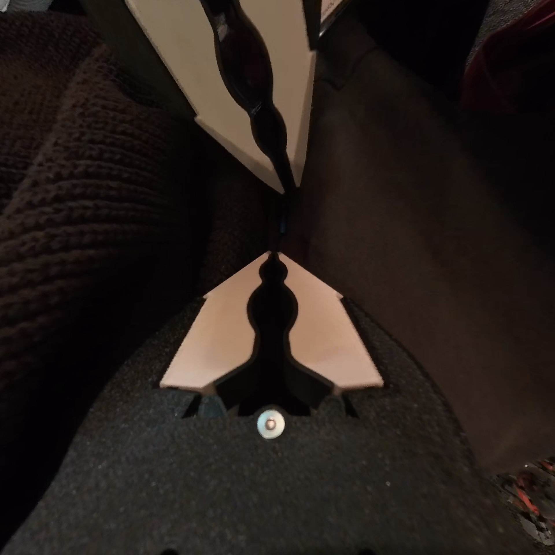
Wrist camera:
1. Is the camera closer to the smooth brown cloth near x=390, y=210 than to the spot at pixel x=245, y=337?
nope
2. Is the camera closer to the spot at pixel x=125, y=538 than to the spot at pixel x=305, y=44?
yep
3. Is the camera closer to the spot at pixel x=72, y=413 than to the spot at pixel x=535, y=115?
yep
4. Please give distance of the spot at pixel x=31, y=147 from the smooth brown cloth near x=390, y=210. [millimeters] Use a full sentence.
The spot at pixel x=31, y=147 and the smooth brown cloth near x=390, y=210 are 196 millimetres apart.
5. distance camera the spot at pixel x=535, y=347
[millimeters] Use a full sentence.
In this image, the depth of the spot at pixel x=535, y=347 is roughly 109 millimetres.
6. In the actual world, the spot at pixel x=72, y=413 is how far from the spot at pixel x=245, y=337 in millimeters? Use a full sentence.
The Euclidean distance from the spot at pixel x=72, y=413 to the spot at pixel x=245, y=337 measures 69 millimetres.
